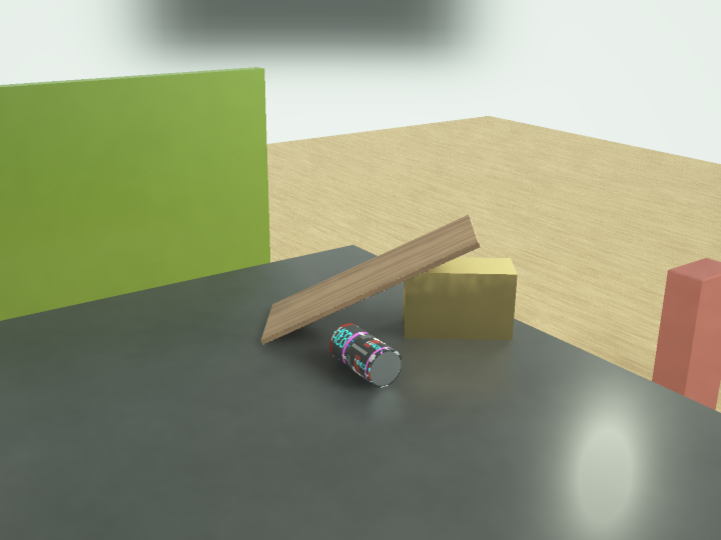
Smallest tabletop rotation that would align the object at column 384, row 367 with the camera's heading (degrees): 33
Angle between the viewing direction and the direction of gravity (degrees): 70
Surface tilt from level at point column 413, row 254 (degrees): 27
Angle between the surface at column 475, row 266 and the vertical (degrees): 90
